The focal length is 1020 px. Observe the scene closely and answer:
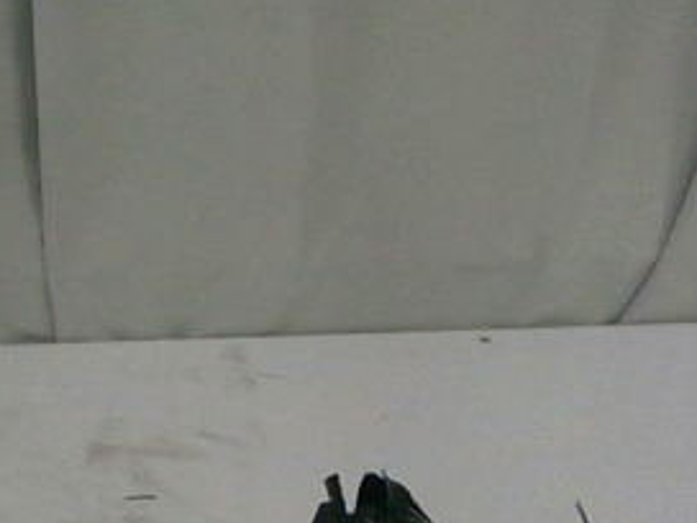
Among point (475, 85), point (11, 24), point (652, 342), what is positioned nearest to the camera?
point (11, 24)

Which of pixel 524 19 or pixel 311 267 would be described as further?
pixel 311 267

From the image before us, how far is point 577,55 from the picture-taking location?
0.510m

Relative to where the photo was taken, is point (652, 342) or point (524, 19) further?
point (652, 342)

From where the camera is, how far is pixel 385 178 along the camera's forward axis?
1.756 ft

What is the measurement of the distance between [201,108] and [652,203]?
0.251 m

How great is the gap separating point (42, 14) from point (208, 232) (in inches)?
5.77

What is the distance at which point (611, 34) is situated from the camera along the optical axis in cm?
50.9

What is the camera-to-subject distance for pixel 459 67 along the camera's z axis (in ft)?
1.650

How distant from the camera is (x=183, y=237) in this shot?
543mm

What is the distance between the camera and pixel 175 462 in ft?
1.663

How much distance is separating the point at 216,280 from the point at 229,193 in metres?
0.062

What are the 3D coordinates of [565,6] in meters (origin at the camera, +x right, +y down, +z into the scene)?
(0.099, -0.119, 0.494)

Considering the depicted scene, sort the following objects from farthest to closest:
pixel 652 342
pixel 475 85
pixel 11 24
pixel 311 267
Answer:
1. pixel 652 342
2. pixel 311 267
3. pixel 475 85
4. pixel 11 24

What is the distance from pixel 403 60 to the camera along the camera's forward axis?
49.5 cm

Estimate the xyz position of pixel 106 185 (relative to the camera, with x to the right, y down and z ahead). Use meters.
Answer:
(-0.124, -0.039, 0.513)

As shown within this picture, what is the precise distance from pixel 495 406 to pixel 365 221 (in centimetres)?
12.2

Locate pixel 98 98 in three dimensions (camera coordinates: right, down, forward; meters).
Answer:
(-0.120, -0.078, 0.481)

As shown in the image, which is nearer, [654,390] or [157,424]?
[157,424]

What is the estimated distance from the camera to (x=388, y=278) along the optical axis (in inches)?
22.84

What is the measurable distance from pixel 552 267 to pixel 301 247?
144mm

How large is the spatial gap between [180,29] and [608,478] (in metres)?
0.300

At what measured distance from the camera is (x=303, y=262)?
0.565 meters
